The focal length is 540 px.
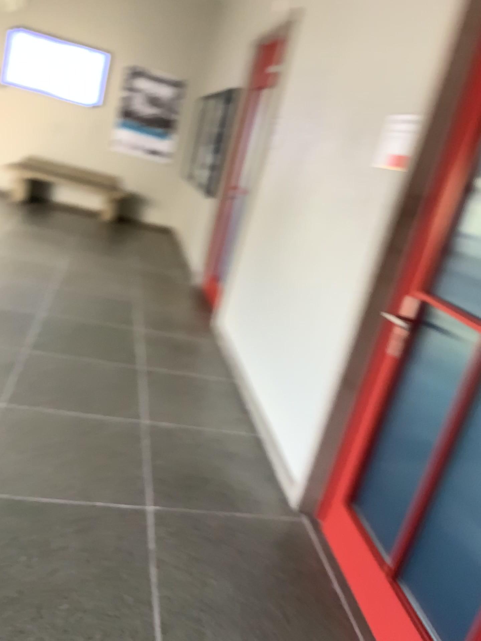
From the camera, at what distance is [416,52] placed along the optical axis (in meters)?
2.20

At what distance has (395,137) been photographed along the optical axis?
7.23ft

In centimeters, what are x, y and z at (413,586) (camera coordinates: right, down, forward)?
(55, 86, 173)

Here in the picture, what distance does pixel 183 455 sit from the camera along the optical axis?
2.57 meters

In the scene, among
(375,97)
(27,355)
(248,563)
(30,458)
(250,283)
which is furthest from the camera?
(250,283)

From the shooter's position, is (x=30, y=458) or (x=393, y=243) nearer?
(x=393, y=243)

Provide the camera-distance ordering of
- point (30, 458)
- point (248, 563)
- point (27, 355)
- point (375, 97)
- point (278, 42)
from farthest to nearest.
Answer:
1. point (278, 42)
2. point (27, 355)
3. point (375, 97)
4. point (30, 458)
5. point (248, 563)

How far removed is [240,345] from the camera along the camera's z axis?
12.7 ft

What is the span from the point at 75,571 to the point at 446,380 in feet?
4.59

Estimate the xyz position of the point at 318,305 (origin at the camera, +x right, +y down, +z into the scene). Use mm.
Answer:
(379, -65, 2676)

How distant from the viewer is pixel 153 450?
2547 millimetres

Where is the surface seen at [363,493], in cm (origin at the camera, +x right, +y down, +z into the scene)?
(59, 84, 261)

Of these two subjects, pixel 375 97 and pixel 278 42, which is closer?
pixel 375 97

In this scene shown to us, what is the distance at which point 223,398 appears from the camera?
10.8 feet

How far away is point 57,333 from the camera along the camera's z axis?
357cm

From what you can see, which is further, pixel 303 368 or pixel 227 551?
pixel 303 368

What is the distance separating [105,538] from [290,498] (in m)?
0.87

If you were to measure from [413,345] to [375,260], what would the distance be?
0.36 m

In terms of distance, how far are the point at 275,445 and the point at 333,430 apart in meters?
0.57

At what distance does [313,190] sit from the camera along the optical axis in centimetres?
304

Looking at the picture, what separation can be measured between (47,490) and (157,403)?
38.5 inches

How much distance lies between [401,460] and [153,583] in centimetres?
114

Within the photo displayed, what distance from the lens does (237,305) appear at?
13.8ft
